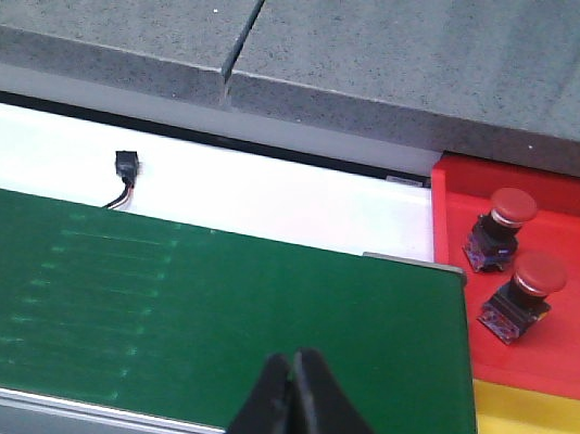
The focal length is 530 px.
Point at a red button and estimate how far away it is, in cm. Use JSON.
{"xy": [540, 271], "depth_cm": 39.1}
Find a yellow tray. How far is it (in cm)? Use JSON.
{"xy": [516, 418], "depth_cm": 39.1}
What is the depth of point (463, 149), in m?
0.51
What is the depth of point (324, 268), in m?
0.38
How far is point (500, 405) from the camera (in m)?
0.39
